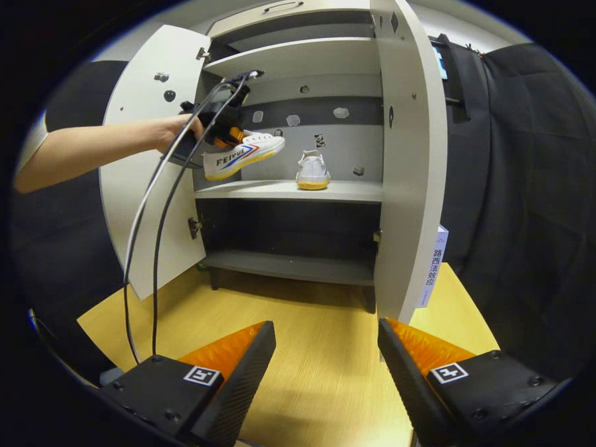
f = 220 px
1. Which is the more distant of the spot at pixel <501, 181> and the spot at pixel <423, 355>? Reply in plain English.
It's the spot at pixel <501, 181>.
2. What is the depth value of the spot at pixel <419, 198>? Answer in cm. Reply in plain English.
The spot at pixel <419, 198> sits about 15.5 cm away.
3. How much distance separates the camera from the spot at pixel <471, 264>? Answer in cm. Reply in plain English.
I'd say 77.2 cm.
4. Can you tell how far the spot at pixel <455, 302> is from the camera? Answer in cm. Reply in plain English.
Estimated at 44.1 cm.
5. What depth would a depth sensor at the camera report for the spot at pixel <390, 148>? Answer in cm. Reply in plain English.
Depth: 29.0 cm.
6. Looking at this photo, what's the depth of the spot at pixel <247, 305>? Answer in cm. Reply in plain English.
Maybe 53.2 cm.
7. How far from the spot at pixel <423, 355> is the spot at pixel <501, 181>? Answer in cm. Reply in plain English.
Around 100.0 cm.
